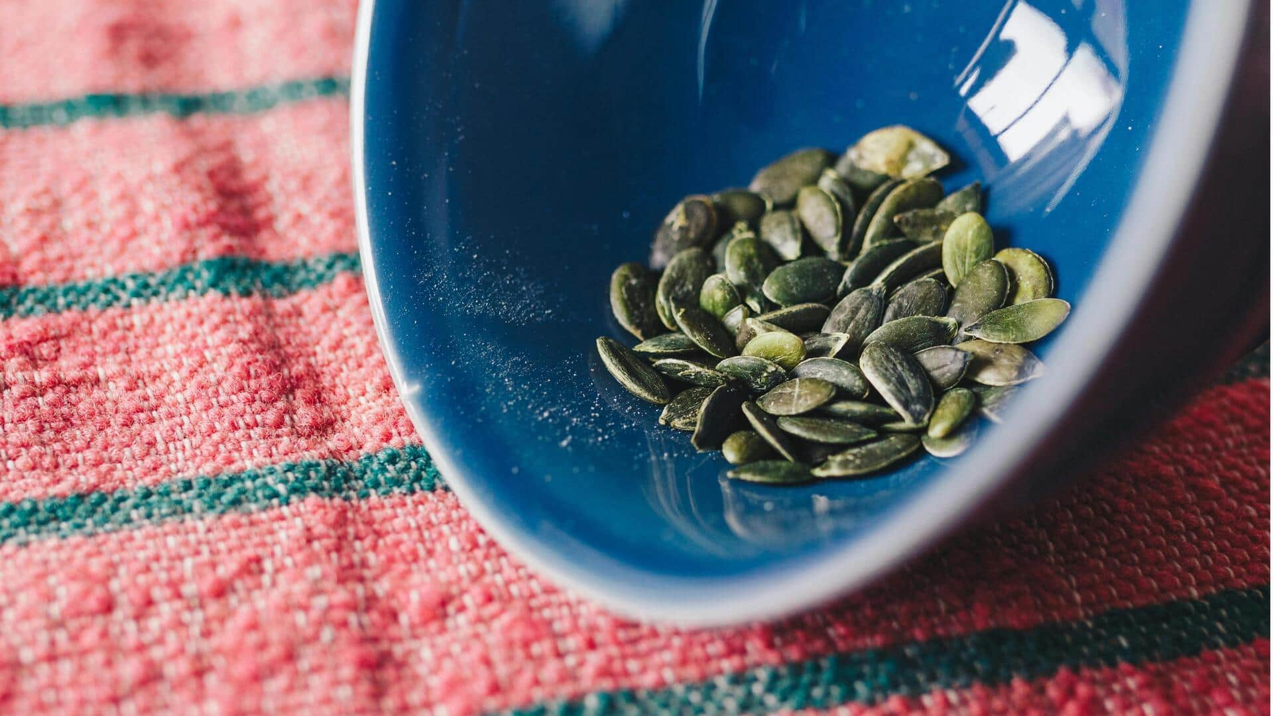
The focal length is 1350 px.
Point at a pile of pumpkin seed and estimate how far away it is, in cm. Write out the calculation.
Position in the image: (830, 313)
Edges: (597, 344), (1051, 287)
Size in the image = √((1051 − 597)² + (344 − 287)²) = 458 px
Real size ≈ 5.6 cm
Depth = focal length × real size ÷ size in the image = 1350 × 5.6 ÷ 458 = 16.5 cm
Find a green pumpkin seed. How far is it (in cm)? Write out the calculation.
Position in the image: (868, 456)
Edges: (813, 473), (918, 441)
Size in the image = √((918 − 813)² + (473 − 441)²) = 110 px
Real size ≈ 1.2 cm
Depth = focal length × real size ÷ size in the image = 1350 × 1.2 ÷ 110 = 14.7 cm
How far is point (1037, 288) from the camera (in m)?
0.163
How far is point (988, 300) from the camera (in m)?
0.162
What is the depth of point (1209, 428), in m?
0.177
